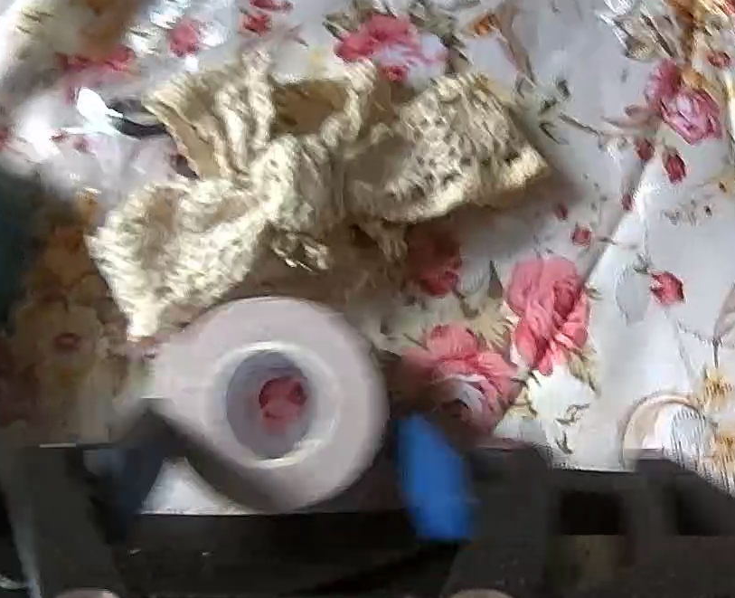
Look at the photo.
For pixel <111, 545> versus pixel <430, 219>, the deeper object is pixel <430, 219>.
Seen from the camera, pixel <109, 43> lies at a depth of 19.8 cm.
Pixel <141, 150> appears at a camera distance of 18.7 cm.
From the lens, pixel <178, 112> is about 15.6 cm away.
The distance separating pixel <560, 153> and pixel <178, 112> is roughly 10.2 cm.
